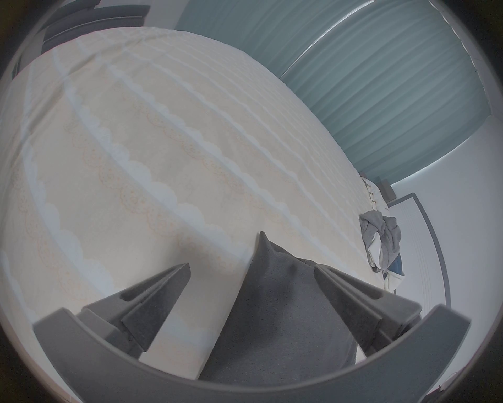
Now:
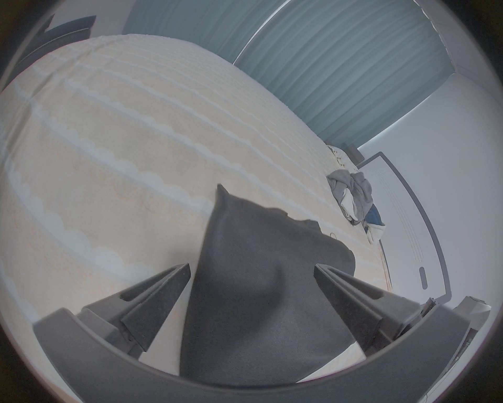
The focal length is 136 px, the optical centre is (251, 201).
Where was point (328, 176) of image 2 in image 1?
[360, 216]
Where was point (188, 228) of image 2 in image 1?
[224, 279]
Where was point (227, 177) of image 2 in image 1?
[270, 219]
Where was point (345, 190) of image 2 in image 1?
[375, 235]
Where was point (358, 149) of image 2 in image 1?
[392, 186]
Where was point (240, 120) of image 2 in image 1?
[288, 147]
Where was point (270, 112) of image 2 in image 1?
[314, 138]
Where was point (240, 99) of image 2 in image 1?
[289, 121]
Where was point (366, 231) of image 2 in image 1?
[384, 278]
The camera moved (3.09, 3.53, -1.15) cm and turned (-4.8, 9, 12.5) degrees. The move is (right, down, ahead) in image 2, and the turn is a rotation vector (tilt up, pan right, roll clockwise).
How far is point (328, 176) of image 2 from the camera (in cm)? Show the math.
Same point in image 1: (360, 216)
Lens distortion: too large to triangulate
Depth by eye ~ 50.0 cm
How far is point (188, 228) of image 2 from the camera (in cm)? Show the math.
Same point in image 1: (224, 279)
Lens distortion: too large to triangulate
Depth by eye ~ 11.3 cm
